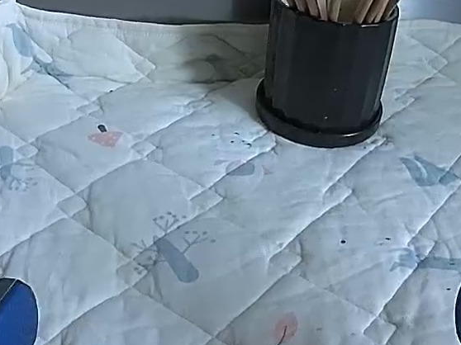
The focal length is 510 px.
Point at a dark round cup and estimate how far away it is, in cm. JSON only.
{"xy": [318, 96], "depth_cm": 40.1}
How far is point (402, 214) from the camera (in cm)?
35.8
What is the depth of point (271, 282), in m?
0.302
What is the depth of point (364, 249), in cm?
32.7
